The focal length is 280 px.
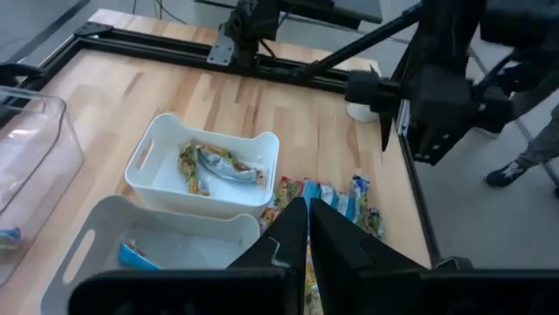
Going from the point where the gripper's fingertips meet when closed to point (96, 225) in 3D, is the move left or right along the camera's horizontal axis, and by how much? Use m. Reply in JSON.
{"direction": "left", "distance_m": 0.225}

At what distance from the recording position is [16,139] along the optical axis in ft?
1.50

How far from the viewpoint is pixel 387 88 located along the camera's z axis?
1.129ft

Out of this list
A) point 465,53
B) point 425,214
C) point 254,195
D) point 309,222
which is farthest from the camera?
point 425,214

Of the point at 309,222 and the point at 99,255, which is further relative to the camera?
the point at 99,255

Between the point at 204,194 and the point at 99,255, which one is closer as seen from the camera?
the point at 99,255

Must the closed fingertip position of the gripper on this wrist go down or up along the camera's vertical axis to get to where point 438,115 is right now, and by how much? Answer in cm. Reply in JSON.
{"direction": "up", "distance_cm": 6.4}

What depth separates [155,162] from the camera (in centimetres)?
44.6

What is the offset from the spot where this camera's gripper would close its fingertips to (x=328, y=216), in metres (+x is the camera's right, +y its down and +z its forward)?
(0.004, -0.002, -0.023)

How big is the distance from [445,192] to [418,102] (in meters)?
1.61

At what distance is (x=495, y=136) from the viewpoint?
2.05 metres

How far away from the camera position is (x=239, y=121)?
564 mm

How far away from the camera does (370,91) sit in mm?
341

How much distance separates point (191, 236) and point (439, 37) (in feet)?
1.26

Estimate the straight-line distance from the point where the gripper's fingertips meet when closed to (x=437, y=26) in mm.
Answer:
278

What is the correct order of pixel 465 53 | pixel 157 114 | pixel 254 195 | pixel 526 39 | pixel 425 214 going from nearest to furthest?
pixel 526 39
pixel 465 53
pixel 254 195
pixel 425 214
pixel 157 114

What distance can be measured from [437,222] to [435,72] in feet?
4.75

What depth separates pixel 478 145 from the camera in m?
1.96

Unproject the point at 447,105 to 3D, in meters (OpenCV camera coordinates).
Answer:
(0.162, -0.053, 0.275)

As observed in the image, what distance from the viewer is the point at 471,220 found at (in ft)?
5.09

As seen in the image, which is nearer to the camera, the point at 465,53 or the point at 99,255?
the point at 465,53

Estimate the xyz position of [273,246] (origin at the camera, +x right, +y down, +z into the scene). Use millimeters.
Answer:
(-2, 21, 67)

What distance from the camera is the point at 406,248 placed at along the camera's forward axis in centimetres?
44.9

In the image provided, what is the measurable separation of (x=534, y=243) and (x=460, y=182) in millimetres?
464

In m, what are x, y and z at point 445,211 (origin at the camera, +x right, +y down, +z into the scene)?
(0.911, 0.284, 1.560)
